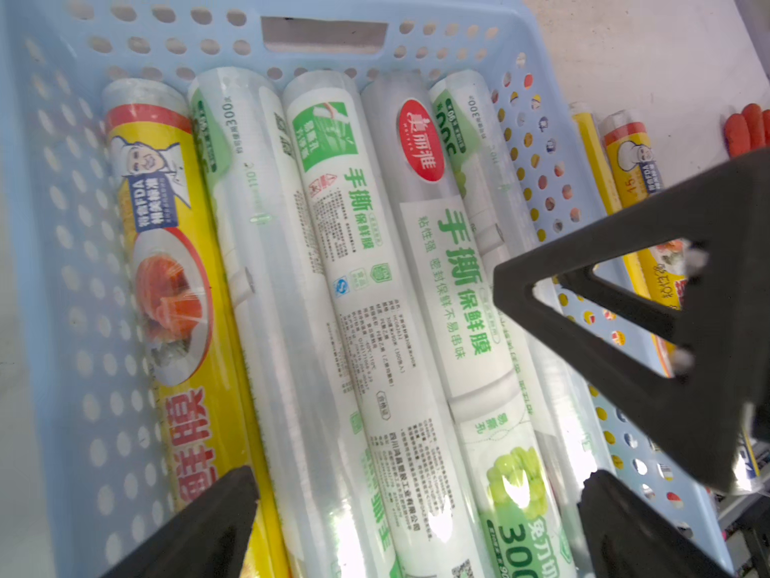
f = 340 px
**Question:** Side of the yellow roll at (179, 334) with respect to the end effector: left or right?
**Answer:** Left!

**Question:** which direction should the robot hand go, and how much, to face the basket at (28, 292) straight on
Report lengths in inches. Roughly is fine.
**Answer:** Shift 5 in to the left and 2 in up.

**Question:** What is the depth gap between the gripper fingertips and the yellow roll at (179, 334), along the approach direction only (inches)? Roughly is fine.
**Answer:** About 3 in.

**Question:** How far is the basket at (28, 292) from where the picture was taken (inches)? Roughly is fine.
**Answer:** I'd estimate 4 in.

